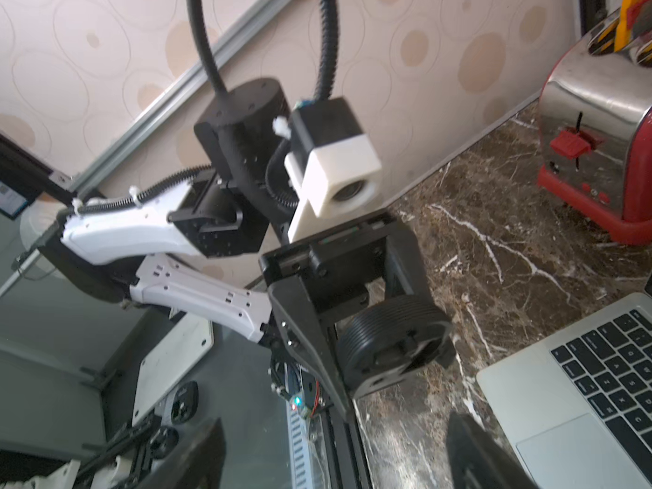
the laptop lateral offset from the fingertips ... Right 30.6cm
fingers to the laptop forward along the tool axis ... 15.8cm
